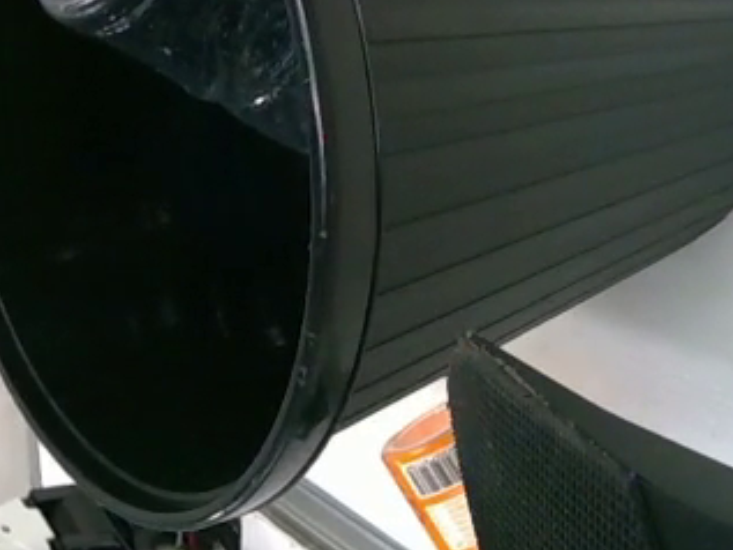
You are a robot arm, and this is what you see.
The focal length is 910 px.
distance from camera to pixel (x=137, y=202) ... 15.5 in
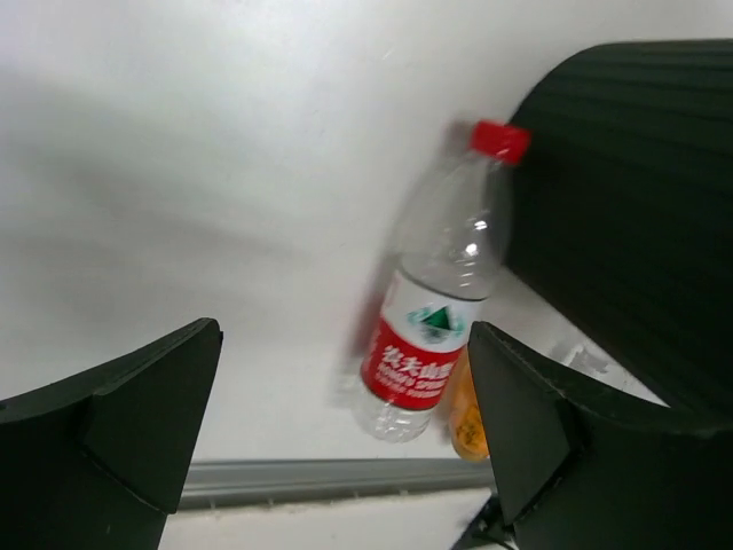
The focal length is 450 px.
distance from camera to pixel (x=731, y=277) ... 7.0 in
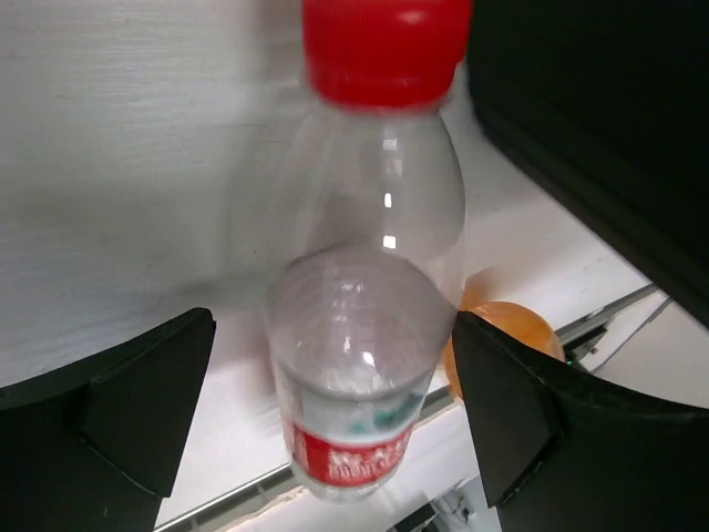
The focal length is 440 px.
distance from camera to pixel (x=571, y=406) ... 2.8 in
